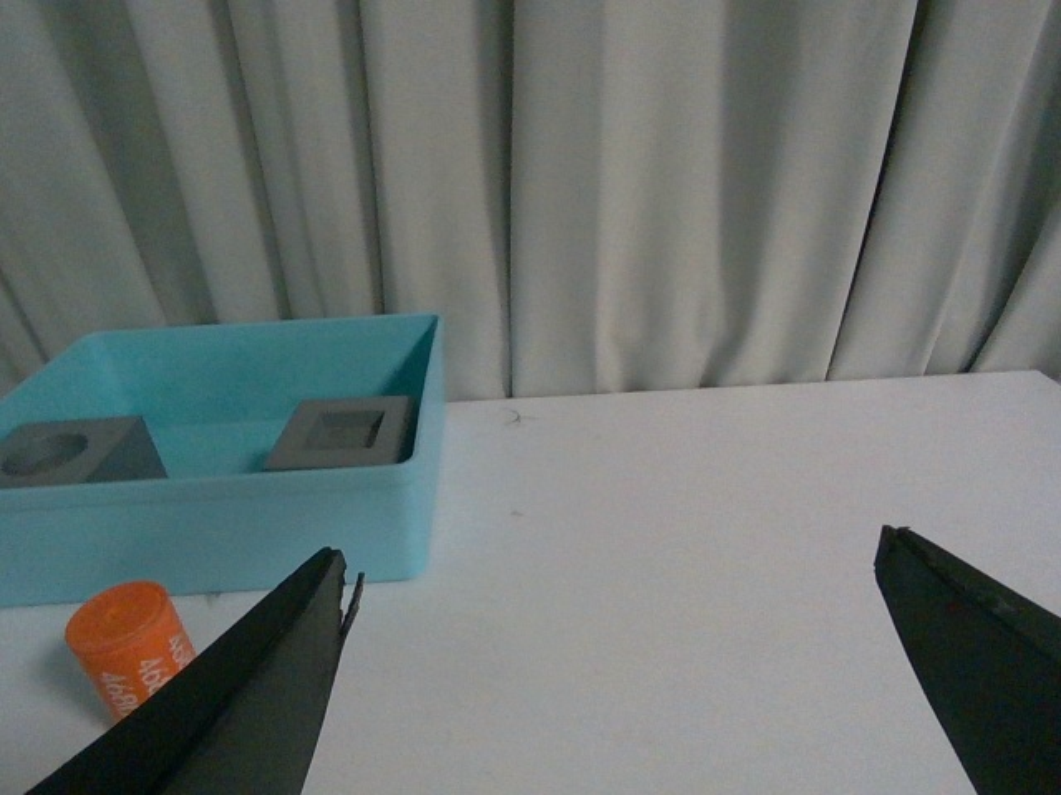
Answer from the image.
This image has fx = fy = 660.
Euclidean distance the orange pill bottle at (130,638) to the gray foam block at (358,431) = 0.20 meters
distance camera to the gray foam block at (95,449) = 0.45 meters
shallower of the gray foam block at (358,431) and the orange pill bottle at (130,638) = the orange pill bottle
